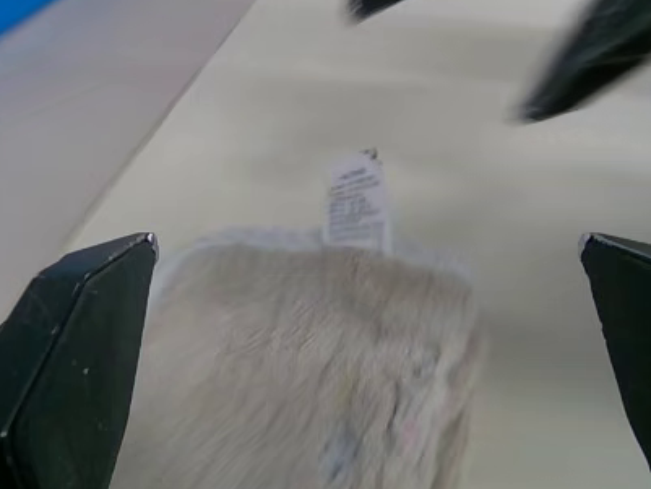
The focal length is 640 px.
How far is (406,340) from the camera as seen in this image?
22.7cm

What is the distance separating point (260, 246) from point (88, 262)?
0.612 ft

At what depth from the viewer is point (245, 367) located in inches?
8.88

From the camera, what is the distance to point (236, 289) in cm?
25.2

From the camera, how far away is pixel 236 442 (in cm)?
20.6

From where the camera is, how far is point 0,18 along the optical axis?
0.416m

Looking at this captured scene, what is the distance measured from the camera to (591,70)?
132 millimetres

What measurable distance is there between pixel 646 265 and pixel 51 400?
7.4 cm

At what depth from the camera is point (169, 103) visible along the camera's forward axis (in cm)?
37.3

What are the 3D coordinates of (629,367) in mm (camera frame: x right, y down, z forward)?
(43, 17, 90)

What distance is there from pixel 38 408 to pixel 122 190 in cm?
26.7

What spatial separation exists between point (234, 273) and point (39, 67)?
256 mm

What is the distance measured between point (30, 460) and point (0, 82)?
410mm

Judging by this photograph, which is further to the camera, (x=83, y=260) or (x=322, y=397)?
(x=322, y=397)

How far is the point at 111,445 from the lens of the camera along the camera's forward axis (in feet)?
0.266

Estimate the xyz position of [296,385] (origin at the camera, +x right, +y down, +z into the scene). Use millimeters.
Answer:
(-10, 48, 219)

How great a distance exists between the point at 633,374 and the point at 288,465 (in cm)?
13.4

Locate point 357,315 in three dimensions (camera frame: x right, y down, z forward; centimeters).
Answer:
(1.2, 2.6, 23.7)

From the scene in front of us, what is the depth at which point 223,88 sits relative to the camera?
1.241 feet
